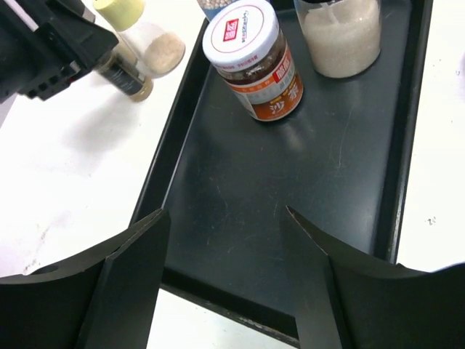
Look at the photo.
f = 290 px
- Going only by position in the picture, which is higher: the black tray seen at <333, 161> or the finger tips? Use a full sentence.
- In the picture, the black tray seen at <333, 161> appears higher than the finger tips.
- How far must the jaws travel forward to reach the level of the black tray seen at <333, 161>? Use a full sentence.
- For the fingertips to be even with the black tray seen at <333, 161>, the arm must advance 89 millimeters.
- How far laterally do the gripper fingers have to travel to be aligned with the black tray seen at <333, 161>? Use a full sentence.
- I need to move sideways to line up with the black tray seen at <333, 161>, and the move is 92 millimeters right.
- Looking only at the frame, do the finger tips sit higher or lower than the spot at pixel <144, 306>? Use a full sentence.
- In the frame, the finger tips appear higher than the spot at pixel <144, 306>.
